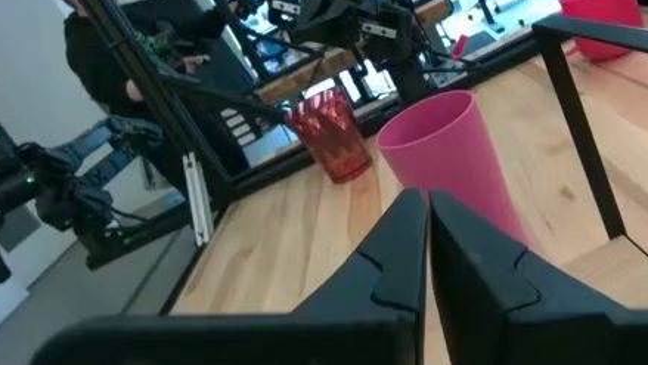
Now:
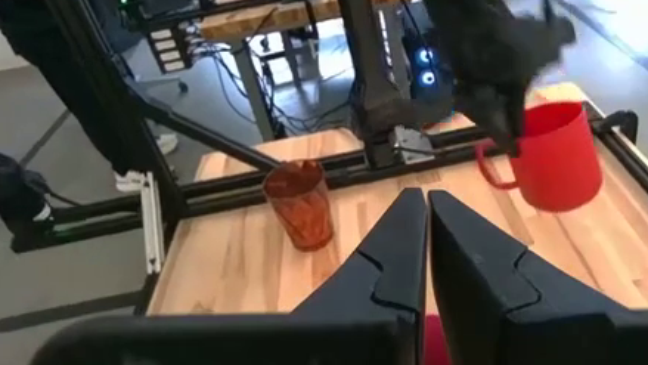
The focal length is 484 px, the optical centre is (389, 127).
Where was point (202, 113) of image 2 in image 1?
hidden
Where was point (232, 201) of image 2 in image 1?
[277, 173]
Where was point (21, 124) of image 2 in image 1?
hidden
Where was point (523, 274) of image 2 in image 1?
on the gripper
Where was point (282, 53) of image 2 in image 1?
hidden
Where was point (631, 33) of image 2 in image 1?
out of view
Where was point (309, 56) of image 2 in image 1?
hidden
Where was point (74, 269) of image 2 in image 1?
hidden
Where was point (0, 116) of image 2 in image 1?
hidden
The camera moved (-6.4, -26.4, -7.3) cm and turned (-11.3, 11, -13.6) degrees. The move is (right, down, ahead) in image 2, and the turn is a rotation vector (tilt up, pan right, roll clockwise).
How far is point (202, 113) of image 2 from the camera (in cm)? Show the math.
In image 1: hidden, so can't triangulate
Depth ≈ 280.4 cm
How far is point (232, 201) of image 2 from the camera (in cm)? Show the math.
In image 1: (277, 173)
Lens distortion: small
Corrected for the turn = (277, 173) rotated by (11.3, -11, 13.6) degrees = (176, 36)
Parallax in y = 36 - 201 = -165 px
Pixels from centre = 36 - 127 = -91 px
Depth = (focal length × move down - pixels from centre × move ahead) / parallax = (484 × (-26.4) - (-91) × (-7.3)) / (-165) = (-12777.6 - 664.3) / (-165) = -13441.9 / (-165) = 81.5 cm
